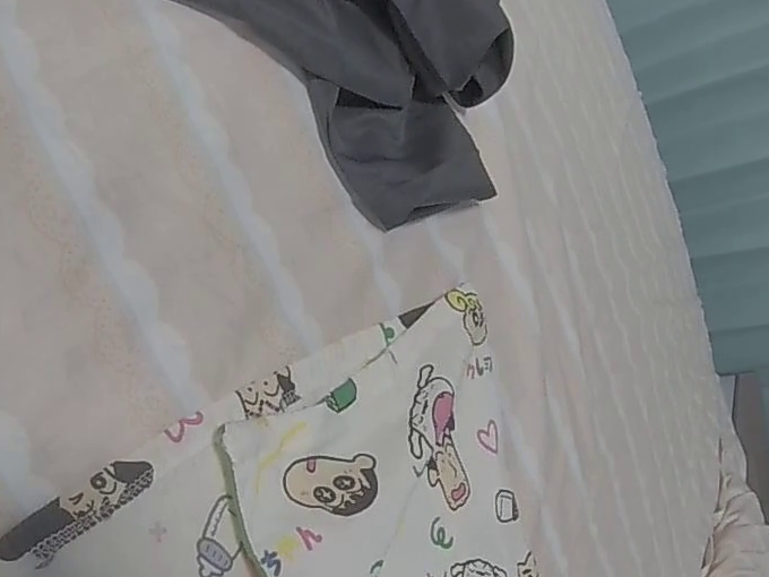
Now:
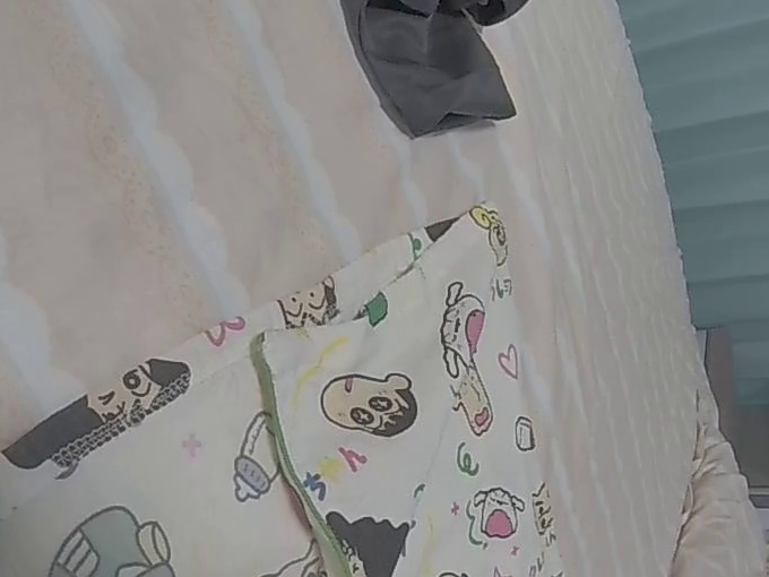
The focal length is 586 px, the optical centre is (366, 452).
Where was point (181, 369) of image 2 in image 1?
[144, 467]
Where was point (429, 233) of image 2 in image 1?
[402, 320]
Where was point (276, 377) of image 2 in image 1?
[236, 464]
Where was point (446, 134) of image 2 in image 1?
[422, 221]
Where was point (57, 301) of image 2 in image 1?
[35, 419]
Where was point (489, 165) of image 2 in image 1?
[471, 245]
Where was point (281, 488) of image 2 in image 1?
[243, 565]
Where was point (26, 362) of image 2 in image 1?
[9, 473]
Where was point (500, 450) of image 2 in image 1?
[478, 523]
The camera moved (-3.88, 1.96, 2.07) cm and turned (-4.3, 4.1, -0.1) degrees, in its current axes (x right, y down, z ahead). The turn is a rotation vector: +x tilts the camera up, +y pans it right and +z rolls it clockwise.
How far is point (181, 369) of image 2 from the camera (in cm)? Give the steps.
Match in image 1: (144, 467)
Lens distortion: too large to triangulate
Depth by eye ≈ 19.8 cm
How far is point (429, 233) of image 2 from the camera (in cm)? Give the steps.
Match in image 1: (402, 320)
Lens distortion: too large to triangulate
Depth by eye ≈ 31.9 cm
